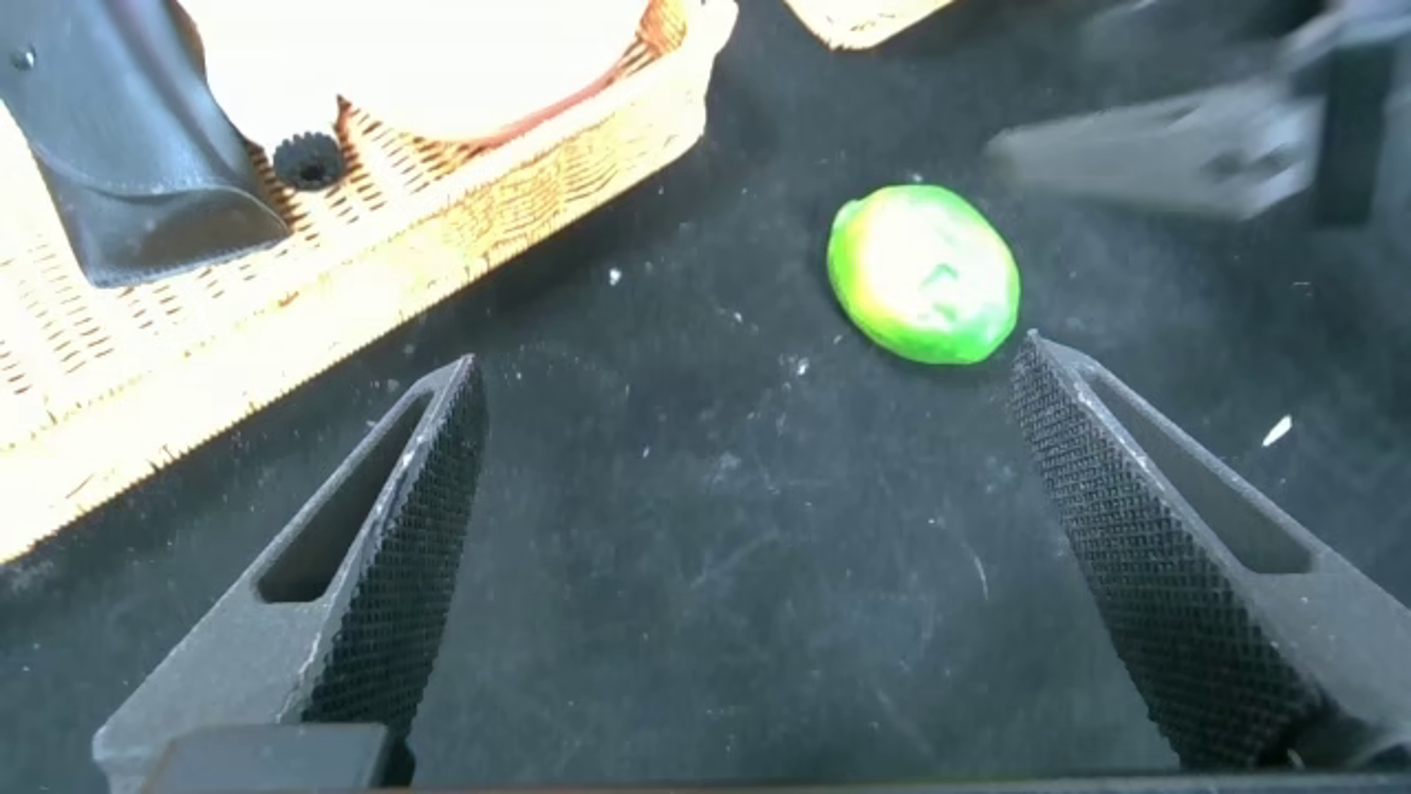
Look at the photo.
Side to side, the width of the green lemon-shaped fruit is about 2.9 inches.
